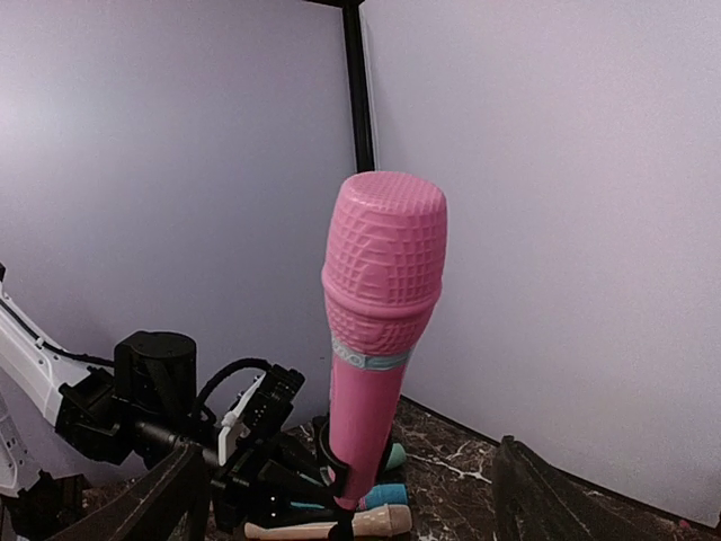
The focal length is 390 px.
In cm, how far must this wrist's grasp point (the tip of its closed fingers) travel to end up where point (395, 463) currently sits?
57.0

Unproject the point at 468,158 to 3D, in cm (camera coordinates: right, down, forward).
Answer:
(20.4, -19.5, 62.7)

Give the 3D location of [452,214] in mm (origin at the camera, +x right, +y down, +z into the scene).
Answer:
(186, -103, 682)

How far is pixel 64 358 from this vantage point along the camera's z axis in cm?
30.0

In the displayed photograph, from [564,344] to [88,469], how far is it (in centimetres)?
89.4

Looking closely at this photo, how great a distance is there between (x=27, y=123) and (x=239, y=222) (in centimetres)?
45.1

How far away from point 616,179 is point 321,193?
0.572 meters

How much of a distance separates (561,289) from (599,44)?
1.183ft

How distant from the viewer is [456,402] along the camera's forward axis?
2.433ft

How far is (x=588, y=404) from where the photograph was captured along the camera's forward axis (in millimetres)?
495

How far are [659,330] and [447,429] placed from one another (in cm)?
44.3

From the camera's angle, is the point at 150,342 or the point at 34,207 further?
the point at 34,207

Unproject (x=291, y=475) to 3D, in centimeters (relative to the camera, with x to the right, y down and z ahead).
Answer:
(-4.4, 15.1, 25.8)

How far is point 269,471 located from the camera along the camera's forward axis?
25.4 cm

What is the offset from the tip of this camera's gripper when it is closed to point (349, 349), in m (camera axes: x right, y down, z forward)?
(0.000, -0.022, 0.052)

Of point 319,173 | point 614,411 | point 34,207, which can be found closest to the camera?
point 614,411

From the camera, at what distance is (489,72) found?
549 millimetres

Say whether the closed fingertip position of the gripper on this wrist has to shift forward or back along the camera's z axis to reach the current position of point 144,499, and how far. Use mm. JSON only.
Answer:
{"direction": "back", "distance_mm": 31}

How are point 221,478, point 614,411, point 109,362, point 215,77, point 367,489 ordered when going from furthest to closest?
1. point 215,77
2. point 614,411
3. point 109,362
4. point 221,478
5. point 367,489

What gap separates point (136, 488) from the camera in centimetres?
6.6

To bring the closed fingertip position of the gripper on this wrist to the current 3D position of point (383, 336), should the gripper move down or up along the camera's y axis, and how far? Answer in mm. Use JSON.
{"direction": "up", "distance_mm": 29}

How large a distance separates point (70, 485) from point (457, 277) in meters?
0.849

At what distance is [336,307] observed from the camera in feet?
0.445

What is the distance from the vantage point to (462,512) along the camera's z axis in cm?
47.9

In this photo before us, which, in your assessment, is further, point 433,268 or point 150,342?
point 150,342

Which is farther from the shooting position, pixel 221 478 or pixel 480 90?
pixel 480 90

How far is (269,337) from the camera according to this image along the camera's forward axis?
77.5cm
